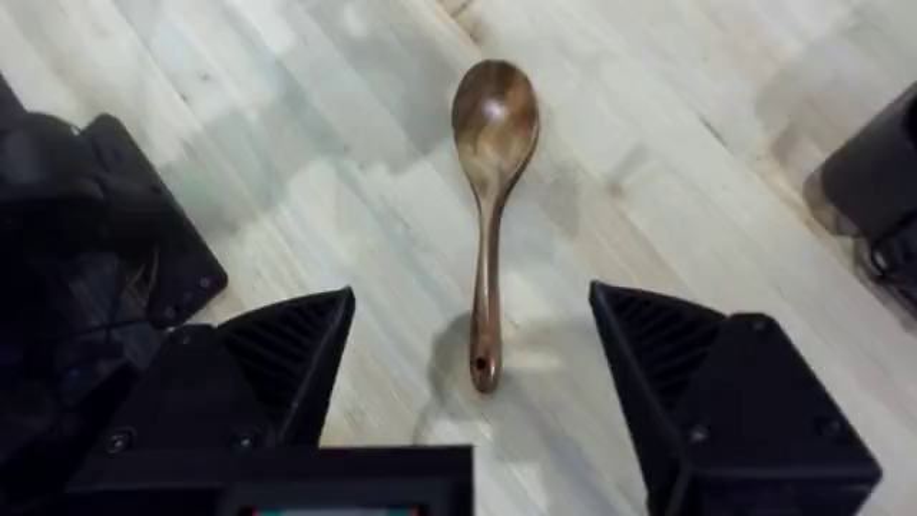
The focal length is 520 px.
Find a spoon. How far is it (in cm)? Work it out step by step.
Position in the image: (495, 108)
Edge pixels: (495, 60), (495, 389)
Span in the image = 389 - 60 = 329 px
True span ≈ 25.4 cm
Depth = focal length · true span / span in the image = 520 · 25.4 / 329 = 40.1 cm
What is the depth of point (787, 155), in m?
0.388
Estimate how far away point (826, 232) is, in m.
0.379
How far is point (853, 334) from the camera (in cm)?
37.0
